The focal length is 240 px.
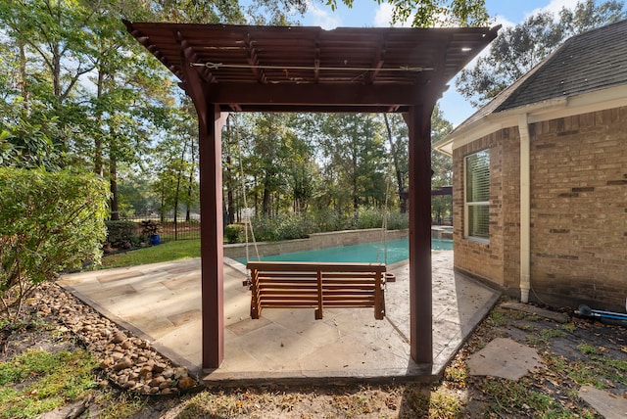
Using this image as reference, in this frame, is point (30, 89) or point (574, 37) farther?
point (30, 89)

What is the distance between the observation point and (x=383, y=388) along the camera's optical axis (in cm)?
220

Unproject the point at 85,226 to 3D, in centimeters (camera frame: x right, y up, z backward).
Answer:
(-316, -24, -337)

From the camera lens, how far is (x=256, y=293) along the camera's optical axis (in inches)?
112

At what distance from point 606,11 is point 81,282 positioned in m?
24.2

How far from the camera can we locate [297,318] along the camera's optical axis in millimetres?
3459

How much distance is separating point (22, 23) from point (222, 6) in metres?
5.28

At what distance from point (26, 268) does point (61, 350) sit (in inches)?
44.4

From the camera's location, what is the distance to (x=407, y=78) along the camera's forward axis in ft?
7.81

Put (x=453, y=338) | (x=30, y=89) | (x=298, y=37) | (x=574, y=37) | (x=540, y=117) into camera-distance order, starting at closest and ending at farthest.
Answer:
(x=298, y=37), (x=453, y=338), (x=540, y=117), (x=574, y=37), (x=30, y=89)

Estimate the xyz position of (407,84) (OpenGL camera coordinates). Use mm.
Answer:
(917, 1225, -2387)

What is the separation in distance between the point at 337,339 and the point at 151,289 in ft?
12.6

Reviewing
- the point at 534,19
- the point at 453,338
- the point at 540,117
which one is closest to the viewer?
the point at 453,338

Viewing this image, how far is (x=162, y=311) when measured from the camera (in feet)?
12.2

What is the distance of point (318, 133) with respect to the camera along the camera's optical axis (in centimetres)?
1961

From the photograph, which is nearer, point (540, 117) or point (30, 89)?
point (540, 117)

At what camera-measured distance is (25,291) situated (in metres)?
3.12

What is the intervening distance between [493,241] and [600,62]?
11.1ft

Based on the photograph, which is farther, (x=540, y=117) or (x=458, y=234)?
(x=458, y=234)

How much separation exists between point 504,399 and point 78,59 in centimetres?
1293

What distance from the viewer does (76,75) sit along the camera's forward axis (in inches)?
335

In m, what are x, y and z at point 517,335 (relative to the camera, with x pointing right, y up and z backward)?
(2.56, -1.58, -3.05)

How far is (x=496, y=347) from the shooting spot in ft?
9.22
